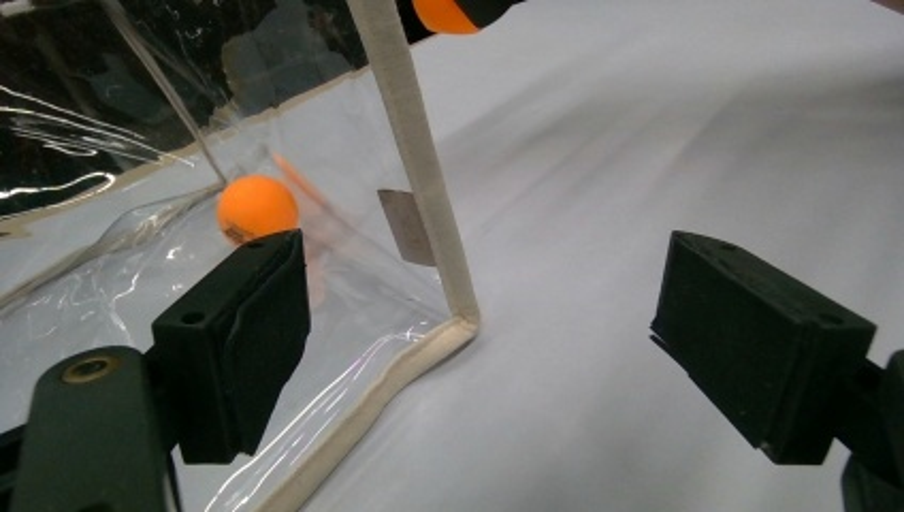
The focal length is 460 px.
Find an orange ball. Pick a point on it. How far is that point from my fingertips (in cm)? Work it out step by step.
Where the fingertips would meet: pixel (493, 264), depth ~ 11.2 cm
Orange ball: pixel (254, 208), depth ~ 22.9 cm
Forward = object depth - fingertip depth = 22.9 - 11.2 = 11.7 cm
Right of the fingertips ~ -10.8 cm
Down from the fingertips ~ -2.6 cm
Distance = sqrt(forward**2 + right**2 + down**2) = sqrt(11.7**2 + (-10.8)**2 + (-2.6)**2) = 16.1 cm
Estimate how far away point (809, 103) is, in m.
0.287
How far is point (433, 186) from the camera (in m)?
0.147
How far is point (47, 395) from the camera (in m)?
0.059
